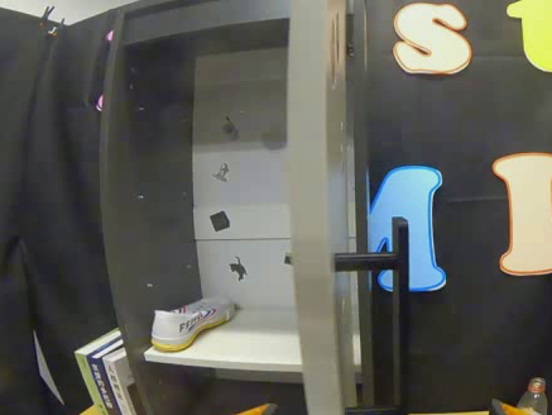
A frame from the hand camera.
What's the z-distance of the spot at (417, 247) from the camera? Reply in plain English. The depth of the spot at (417, 247) is 85.6 cm.
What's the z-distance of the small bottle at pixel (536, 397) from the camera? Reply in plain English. The depth of the small bottle at pixel (536, 397) is 53.2 cm.
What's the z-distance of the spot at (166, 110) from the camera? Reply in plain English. The depth of the spot at (166, 110) is 76.3 cm.
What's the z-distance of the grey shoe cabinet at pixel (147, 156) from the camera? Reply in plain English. The depth of the grey shoe cabinet at pixel (147, 156) is 69.9 cm.
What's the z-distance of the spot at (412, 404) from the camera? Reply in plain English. The depth of the spot at (412, 404) is 85.1 cm.
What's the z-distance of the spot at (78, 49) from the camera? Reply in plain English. The depth of the spot at (78, 49) is 106.8 cm.
